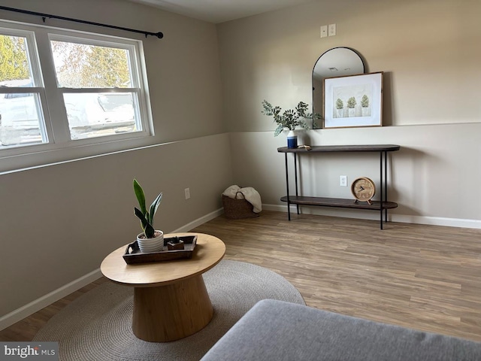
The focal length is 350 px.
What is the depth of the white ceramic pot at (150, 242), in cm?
202.9
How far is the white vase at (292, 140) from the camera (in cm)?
387.7
